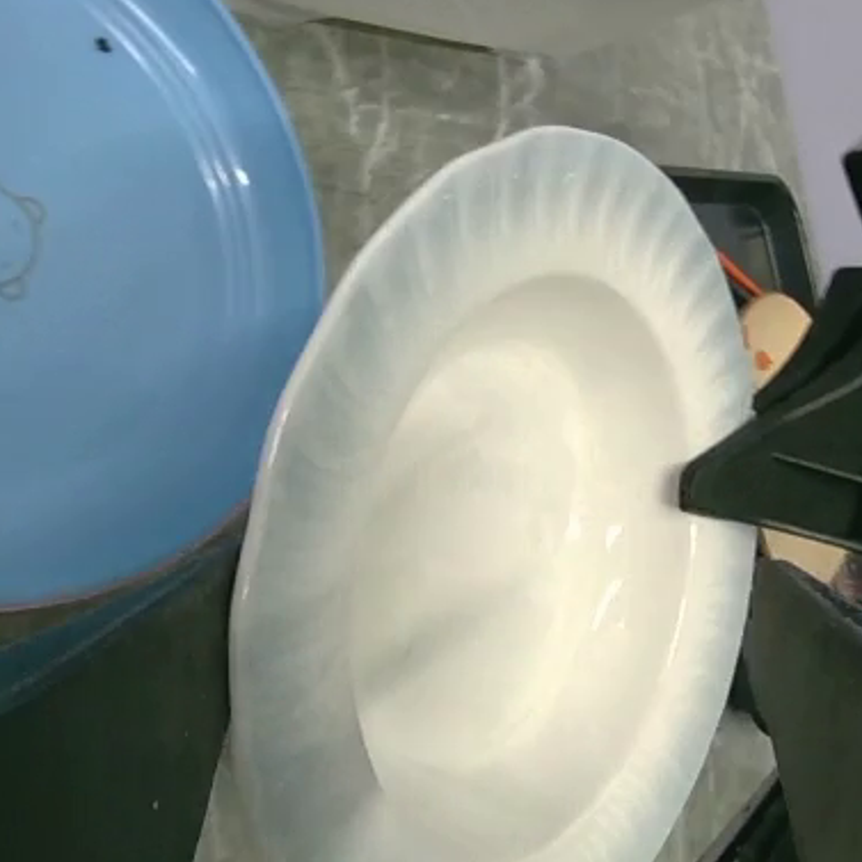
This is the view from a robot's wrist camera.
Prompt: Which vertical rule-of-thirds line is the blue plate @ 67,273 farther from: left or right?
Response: Right

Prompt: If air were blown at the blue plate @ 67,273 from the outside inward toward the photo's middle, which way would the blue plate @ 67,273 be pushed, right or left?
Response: Right

